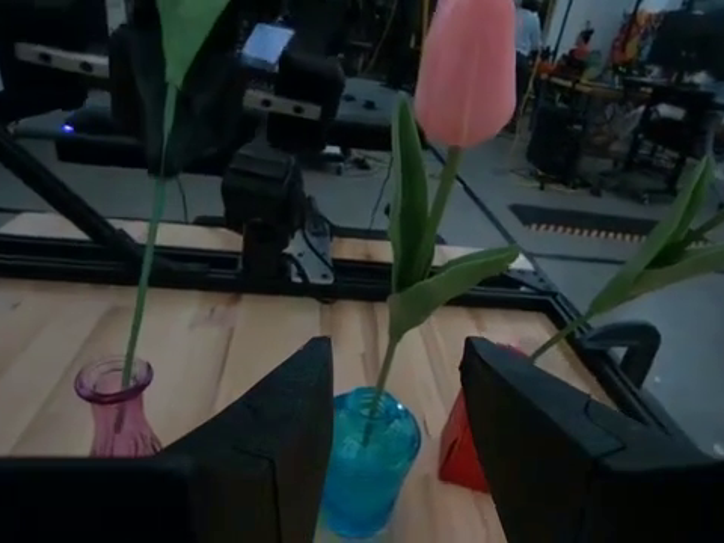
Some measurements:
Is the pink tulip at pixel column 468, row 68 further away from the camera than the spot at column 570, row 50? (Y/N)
N

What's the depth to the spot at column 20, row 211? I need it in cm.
256.3 cm

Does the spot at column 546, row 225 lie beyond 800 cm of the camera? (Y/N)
N

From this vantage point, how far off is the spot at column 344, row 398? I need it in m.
0.322 m

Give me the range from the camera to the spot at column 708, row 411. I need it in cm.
183.1 cm

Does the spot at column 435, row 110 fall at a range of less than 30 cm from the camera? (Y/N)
Y

